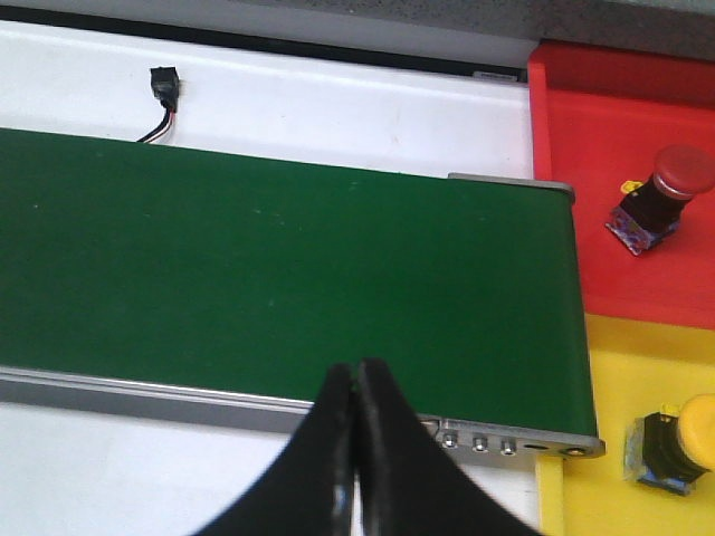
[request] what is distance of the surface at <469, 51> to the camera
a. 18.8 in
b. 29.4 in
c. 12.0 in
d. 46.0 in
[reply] a
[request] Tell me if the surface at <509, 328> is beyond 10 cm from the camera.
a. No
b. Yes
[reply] b
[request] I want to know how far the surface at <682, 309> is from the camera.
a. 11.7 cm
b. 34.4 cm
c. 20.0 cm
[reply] b
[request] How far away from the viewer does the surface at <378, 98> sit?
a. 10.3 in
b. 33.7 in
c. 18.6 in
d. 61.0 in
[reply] c
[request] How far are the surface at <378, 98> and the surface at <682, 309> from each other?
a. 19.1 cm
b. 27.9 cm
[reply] b
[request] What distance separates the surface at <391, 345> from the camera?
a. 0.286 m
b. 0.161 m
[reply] a
